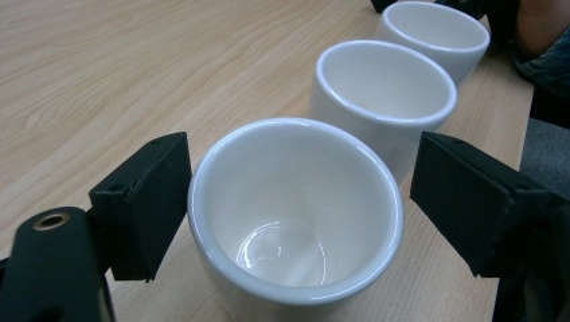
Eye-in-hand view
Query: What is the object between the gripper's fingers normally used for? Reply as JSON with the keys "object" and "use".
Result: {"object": "cup", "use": "holding drinks"}
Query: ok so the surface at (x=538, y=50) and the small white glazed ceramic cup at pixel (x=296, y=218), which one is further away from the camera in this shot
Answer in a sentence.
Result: Checking the surface at (x=538, y=50) against the small white glazed ceramic cup at pixel (x=296, y=218), the farther from the camera turns out to be the surface at (x=538, y=50).
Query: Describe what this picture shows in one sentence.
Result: Three white cups stand in a row on a light wooden table, with the nearest one between the black fingers of a gripper.
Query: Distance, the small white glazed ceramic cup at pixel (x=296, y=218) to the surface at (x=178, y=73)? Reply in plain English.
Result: Straight-line distance, the small white glazed ceramic cup at pixel (x=296, y=218) to the surface at (x=178, y=73): 168 millimeters.
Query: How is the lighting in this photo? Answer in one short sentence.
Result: The lighting is soft and fairly even, with some bright reflections inside the nearest cup.
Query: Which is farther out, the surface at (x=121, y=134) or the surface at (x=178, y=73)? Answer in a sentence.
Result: Between the surface at (x=121, y=134) and the surface at (x=178, y=73), the greater distance from the camera belongs to the surface at (x=178, y=73).
